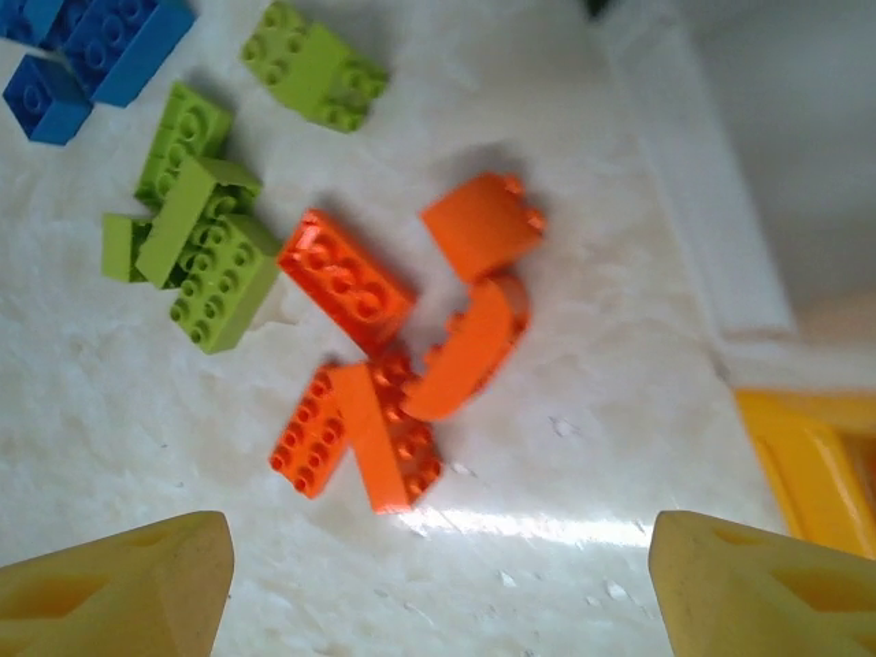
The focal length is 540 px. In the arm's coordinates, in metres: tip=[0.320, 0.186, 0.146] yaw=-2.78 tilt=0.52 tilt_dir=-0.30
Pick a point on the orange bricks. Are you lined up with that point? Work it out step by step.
Orange bricks: at (397, 370)
Where the gripper would land: (578, 379)
Offset right in the image ≈ -0.074 m
Offset up in the image ≈ 0.001 m
Image right, in the arm's axes = (cos(yaw), sin(yaw)) = (cos(-2.78), sin(-2.78)) = (-0.935, -0.354)
Image up, in the arm's axes = (-sin(yaw), cos(yaw)) = (0.354, -0.935)
Move = offset right * image right + offset up * image up = -0.074 * (-0.935, -0.354) + 0.001 * (0.354, -0.935) = (0.070, 0.025) m
Goal = tip + move = (0.320, 0.186) + (0.070, 0.025) = (0.390, 0.211) m
Length of the move = sqrt(0.070^2 + 0.025^2) = 0.074 m
Lined up (within 0.02 m)? 0.074 >= 0.02, so no
